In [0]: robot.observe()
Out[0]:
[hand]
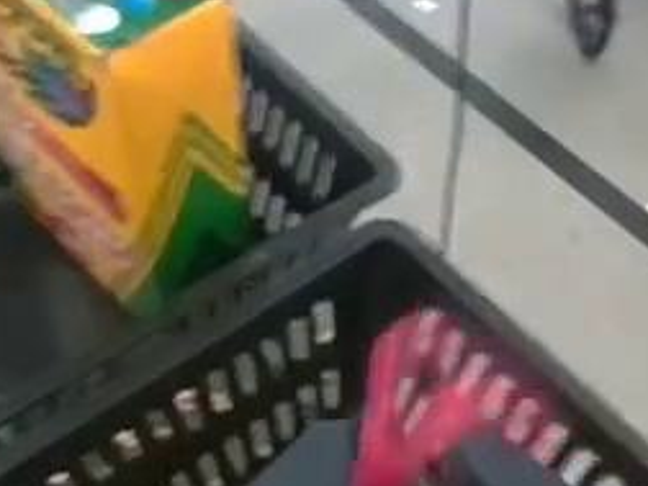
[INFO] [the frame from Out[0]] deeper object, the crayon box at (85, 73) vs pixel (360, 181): Pixel (360, 181).
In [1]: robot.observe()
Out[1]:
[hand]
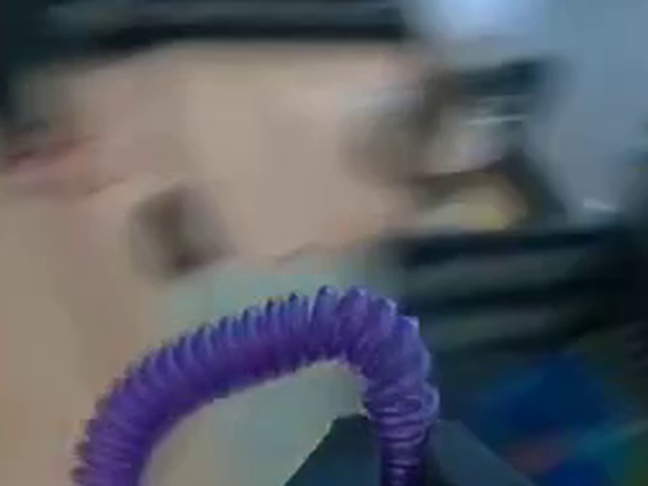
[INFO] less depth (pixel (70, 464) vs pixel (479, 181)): Pixel (70, 464).
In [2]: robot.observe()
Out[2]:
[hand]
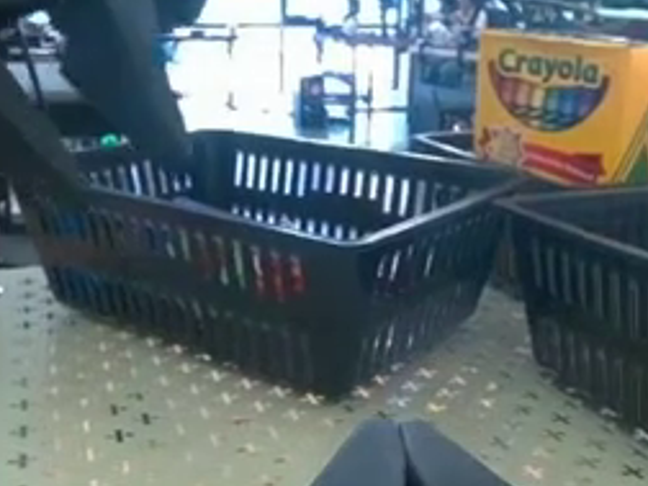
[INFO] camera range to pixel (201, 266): 9 inches.
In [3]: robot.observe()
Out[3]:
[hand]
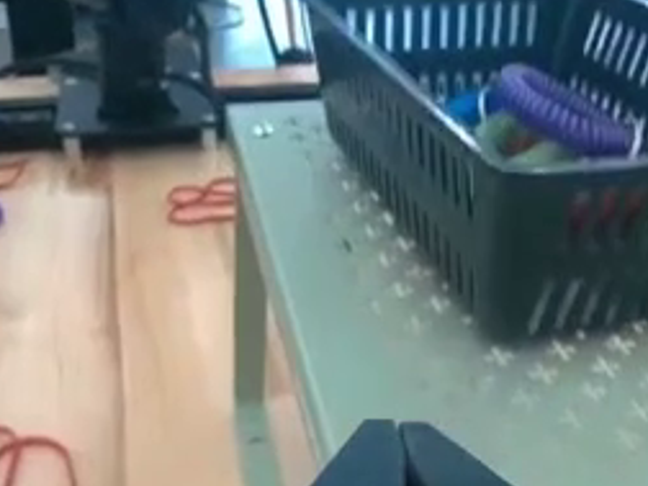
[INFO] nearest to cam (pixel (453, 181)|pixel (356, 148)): Pixel (453, 181).
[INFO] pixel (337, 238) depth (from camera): 9 inches.
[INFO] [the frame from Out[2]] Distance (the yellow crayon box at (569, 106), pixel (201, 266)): 6 inches.
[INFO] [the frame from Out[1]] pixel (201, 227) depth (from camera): 20 inches.
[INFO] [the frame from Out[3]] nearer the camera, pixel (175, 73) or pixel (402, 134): Pixel (402, 134).
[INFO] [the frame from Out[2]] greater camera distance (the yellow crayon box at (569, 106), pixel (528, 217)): The yellow crayon box at (569, 106).
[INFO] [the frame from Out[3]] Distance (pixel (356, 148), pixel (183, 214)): 13 inches.
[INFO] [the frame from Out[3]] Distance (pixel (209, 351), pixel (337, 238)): 9 inches.
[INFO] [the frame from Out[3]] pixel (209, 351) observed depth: 18 inches.
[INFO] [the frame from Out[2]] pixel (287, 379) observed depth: 9 inches.
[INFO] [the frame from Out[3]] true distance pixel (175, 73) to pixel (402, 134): 21 inches.
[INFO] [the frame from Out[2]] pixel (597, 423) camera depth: 9 inches.
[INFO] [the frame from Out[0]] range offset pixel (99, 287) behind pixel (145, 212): 2 inches.
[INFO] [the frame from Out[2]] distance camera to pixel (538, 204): 11 inches.
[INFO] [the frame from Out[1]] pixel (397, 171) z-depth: 23 inches.
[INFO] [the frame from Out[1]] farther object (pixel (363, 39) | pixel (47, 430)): Pixel (363, 39).
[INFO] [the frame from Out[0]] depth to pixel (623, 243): 60 inches.
